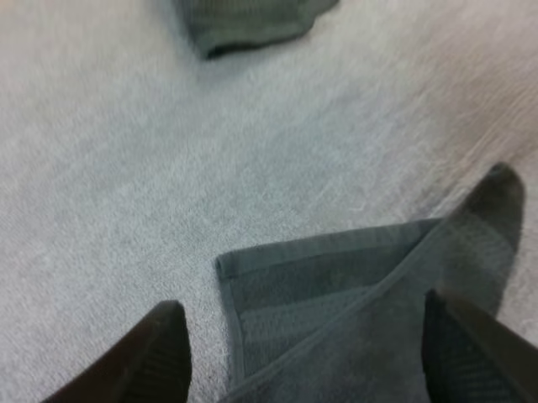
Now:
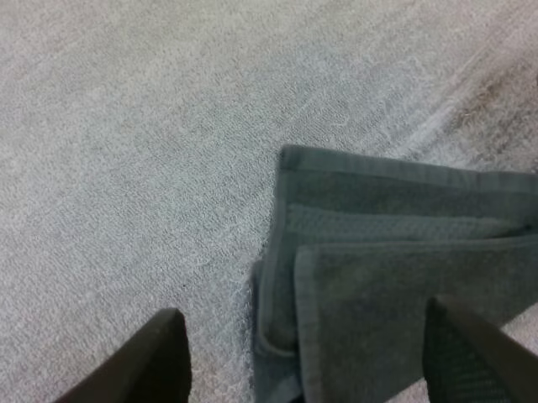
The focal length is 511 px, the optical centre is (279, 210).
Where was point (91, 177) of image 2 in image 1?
[119, 270]
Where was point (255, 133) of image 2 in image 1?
[275, 220]
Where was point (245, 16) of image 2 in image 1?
[263, 112]
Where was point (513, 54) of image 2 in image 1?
[520, 135]
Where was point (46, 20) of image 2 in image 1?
[78, 123]
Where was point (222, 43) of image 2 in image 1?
[241, 137]
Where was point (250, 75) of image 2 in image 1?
[268, 167]
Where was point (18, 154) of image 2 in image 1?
[51, 251]
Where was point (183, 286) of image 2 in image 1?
[209, 377]
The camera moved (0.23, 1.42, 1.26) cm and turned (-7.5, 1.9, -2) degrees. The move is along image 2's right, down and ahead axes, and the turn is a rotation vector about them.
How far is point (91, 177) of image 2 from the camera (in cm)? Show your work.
Same point in image 1: (119, 270)
Lens distortion: small
Corrected for the turn = (119, 270) rotated by (7.5, -1.9, 2) degrees = (100, 197)
Disparity in y = 197 - 177 = 20 px
Pixels from centre = 197 - 210 = -13 px
Depth = (focal length * move down - pixels from centre * move ahead) / disparity = (511 * 1.42 - (-13) * 1.26) / 20 = (725.62 - (-16.38)) / 20 = 742 / 20 = 37.1 cm
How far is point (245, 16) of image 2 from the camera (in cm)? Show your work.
Same point in image 1: (263, 112)
Lens distortion: small
Corrected for the turn = (263, 112) rotated by (7.5, -1.9, 2) degrees = (250, 39)
Disparity in y = 39 - 16 = 23 px
Pixels from centre = 39 - 210 = -171 px
Depth = (focal length * move down - pixels from centre * move ahead) / disparity = (511 * 1.42 - (-171) * 1.26) / 23 = (725.62 - (-215.46)) / 23 = 941.08 / 23 = 40.9 cm
